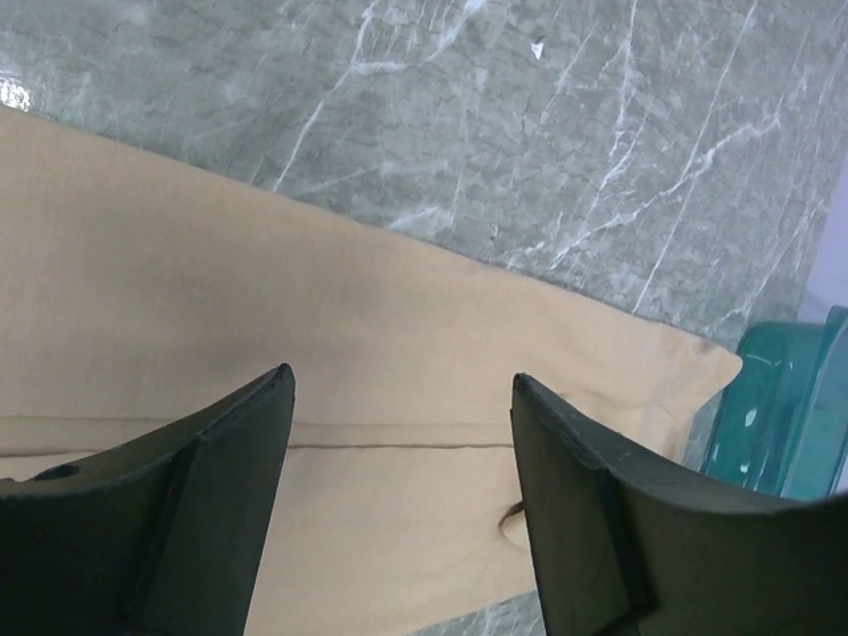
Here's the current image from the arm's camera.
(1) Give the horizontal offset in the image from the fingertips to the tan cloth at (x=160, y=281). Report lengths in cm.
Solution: 9.2 left
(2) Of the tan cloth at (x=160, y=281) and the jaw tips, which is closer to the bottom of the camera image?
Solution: the jaw tips
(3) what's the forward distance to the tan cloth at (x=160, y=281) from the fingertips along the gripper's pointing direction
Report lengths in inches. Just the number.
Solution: 2.0
